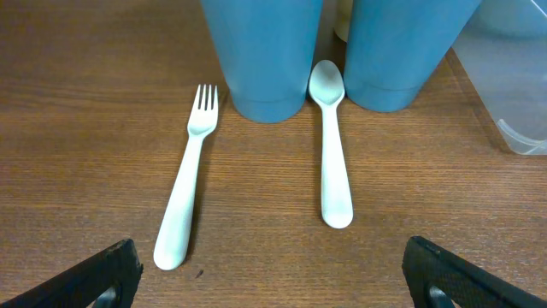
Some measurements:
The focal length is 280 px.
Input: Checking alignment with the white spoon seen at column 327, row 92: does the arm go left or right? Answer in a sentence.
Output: To line up with the white spoon seen at column 327, row 92, the gripper must shift right.
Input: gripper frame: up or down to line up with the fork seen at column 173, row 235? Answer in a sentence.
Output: In the tool frame, the vertical direction toward the fork seen at column 173, row 235 is down.
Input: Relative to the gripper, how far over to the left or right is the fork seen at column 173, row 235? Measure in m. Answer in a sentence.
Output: The side-to-side move that centers the gripper on the fork seen at column 173, row 235 is 0.068 metres to the left.
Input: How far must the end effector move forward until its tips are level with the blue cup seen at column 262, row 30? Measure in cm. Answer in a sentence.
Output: Depth-wise, along the approach, the blue cup seen at column 262, row 30 lies in front of the fingers by 11.4 centimetres.
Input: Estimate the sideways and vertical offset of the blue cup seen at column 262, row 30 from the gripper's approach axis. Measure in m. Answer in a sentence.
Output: Aligning the claw with the blue cup seen at column 262, row 30 in the tool frame takes 0.006 metres to the left and 0.066 metres up.
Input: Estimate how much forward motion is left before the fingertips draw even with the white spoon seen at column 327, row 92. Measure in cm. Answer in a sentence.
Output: Along where the gripper points, the separation between its tips and the white spoon seen at column 327, row 92 is 18.3 centimetres.
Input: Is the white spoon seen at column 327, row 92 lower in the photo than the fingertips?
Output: No.
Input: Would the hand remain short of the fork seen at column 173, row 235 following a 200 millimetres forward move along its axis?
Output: No
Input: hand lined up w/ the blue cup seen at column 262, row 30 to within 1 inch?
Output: No
